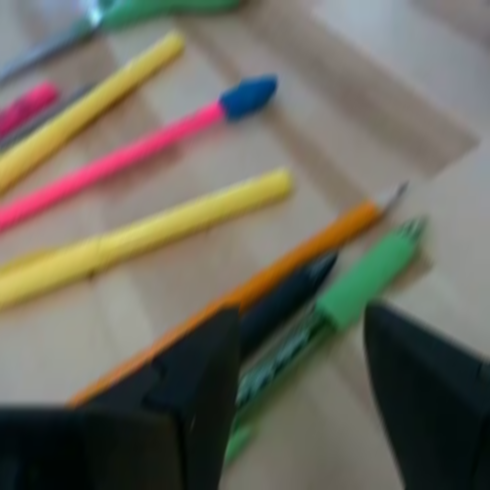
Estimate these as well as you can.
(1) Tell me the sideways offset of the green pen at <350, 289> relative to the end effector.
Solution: right 1.6 cm
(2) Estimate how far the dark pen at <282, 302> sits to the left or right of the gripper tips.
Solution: left 0.5 cm
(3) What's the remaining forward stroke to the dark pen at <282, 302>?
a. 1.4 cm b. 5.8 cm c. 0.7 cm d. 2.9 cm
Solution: d
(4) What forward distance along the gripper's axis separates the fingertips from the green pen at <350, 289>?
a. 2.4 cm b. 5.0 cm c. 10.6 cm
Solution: a
